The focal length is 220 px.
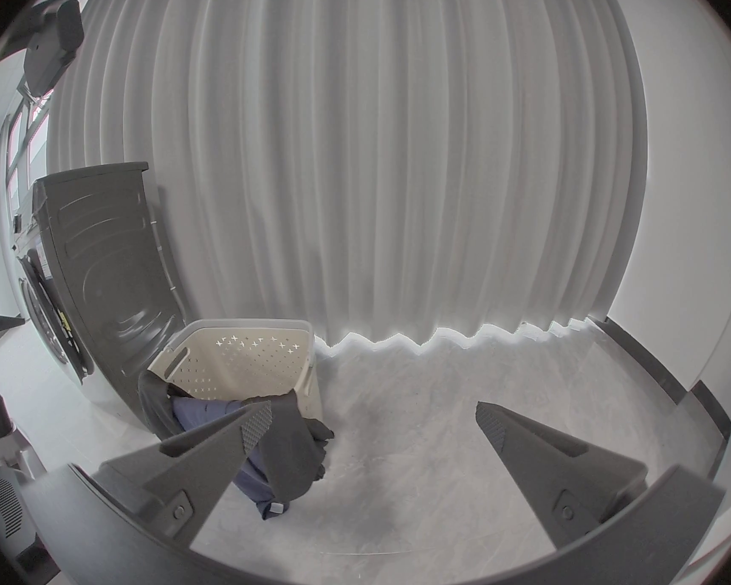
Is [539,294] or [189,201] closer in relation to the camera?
[189,201]

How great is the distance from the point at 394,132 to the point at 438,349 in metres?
0.86

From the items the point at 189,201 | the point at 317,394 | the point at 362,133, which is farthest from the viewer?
the point at 189,201

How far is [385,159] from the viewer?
0.64 metres

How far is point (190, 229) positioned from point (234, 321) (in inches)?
20.88

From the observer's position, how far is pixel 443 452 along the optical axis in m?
0.54

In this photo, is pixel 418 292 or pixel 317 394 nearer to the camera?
pixel 317 394

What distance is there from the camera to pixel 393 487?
455 mm

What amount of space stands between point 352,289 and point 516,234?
703 mm

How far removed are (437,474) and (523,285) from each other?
818mm

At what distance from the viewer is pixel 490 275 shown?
813mm

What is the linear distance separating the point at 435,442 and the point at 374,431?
0.19 meters

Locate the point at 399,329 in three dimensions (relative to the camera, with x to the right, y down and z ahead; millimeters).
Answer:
(152, 165, 975)

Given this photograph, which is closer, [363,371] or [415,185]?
[415,185]

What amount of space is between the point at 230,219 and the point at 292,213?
247mm

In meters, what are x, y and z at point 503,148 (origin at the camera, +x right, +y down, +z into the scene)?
(0.474, -0.496, 0.600)

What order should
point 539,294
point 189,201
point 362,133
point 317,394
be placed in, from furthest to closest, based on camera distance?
point 539,294
point 189,201
point 362,133
point 317,394

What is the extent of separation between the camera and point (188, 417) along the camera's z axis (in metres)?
0.32

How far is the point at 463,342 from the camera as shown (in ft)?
3.21

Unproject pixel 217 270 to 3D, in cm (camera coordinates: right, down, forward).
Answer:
(-65.5, -9.7, 86.9)

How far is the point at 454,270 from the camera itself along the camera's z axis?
84.7cm

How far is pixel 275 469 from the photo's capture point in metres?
0.32

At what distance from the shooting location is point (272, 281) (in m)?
0.82
